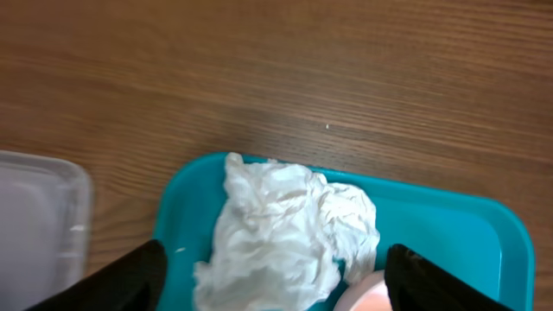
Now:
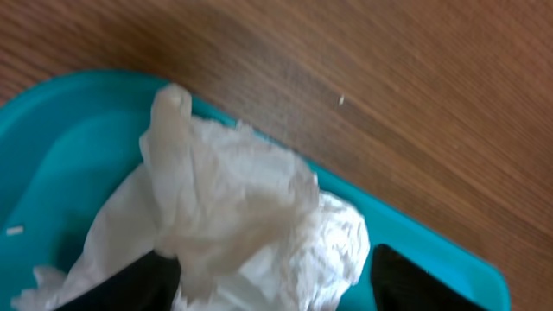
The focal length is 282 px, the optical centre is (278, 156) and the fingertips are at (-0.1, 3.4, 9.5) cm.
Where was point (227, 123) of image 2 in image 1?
[262, 162]
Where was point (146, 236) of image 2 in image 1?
[239, 228]
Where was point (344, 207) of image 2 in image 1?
[348, 187]
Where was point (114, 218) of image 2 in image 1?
[222, 227]
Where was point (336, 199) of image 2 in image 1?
[342, 184]
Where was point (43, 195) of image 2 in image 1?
[187, 229]
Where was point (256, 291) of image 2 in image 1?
[308, 248]
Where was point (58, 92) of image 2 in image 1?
[182, 176]
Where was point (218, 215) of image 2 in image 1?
[269, 202]
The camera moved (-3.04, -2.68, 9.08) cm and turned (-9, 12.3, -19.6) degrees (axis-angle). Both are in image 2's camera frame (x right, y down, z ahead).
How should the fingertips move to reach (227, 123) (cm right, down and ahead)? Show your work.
Match in image 1: (262, 162)
Lens distortion: small
With the camera's turn undone = (262, 162) rotated by (9, -12.3, 19.6) degrees = (207, 101)
Shift in y = 101 - 123 = -22 px
Pixels from centre = 101 - 156 = -55 px
Depth = (focal length * move down - pixels from centre * move ahead) / shift = (282 * (-2.68) - (-55) * 9.08) / (-22) = (-755.76 - (-499.4)) / (-22) = -256.36 / (-22) = 11.7 cm
Right of the camera = (x - centre x) * depth / focal length = (227 - 278) * 11.7 / 282 = -2.1 cm
Down from the camera = (y - centre y) * depth / focal length = (123 - 156) * 11.7 / 282 = -1.4 cm
From the fingertips = (right, down, depth) - fingertips = (-2.1, -1.4, 11.7) - (-0.1, 3.4, 9.5) = (-2.0, -4.8, 2.2) cm
Between the fingers? no
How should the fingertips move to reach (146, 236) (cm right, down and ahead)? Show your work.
Match in image 1: (239, 228)
Lens distortion: small
With the camera's turn undone = (239, 228) rotated by (9, -12.3, 19.6) degrees = (161, 158)
Shift in y = 158 - 236 = -78 px
Pixels from centre = 158 - 156 = 2 px
Depth = (focal length * move down - pixels from centre * move ahead) / shift = (282 * (-2.68) - 2 * 9.08) / (-78) = (-755.76 - 18.16) / (-78) = -773.92 / (-78) = 9.9 cm
Right of the camera = (x - centre x) * depth / focal length = (146 - 278) * 9.9 / 282 = -4.6 cm
Down from the camera = (y - centre y) * depth / focal length = (236 - 156) * 9.9 / 282 = 2.8 cm
From the fingertips = (right, down, depth) - fingertips = (-4.6, 2.8, 9.9) - (-0.1, 3.4, 9.5) = (-4.5, -0.6, 0.4) cm
Between the fingers? maybe
